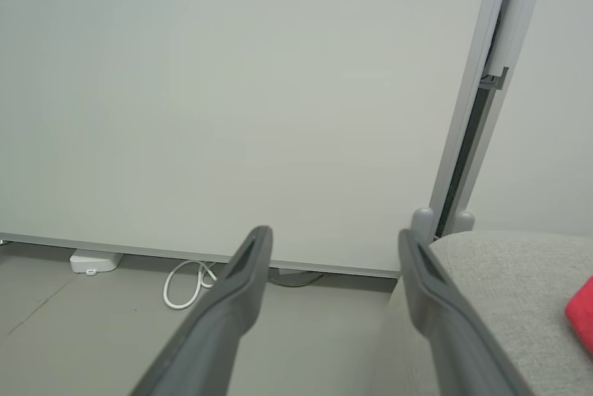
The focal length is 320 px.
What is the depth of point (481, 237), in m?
0.354
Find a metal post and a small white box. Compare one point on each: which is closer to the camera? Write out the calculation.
Metal post: pixel (462, 118), depth ≈ 54.7 cm
Small white box: pixel (93, 259), depth ≈ 71.8 cm
Compare the depths: 54.7 < 71.8
Closer: metal post
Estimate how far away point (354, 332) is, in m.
0.662
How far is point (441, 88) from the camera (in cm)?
52.2
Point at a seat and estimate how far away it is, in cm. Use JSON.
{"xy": [510, 282], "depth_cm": 27.1}
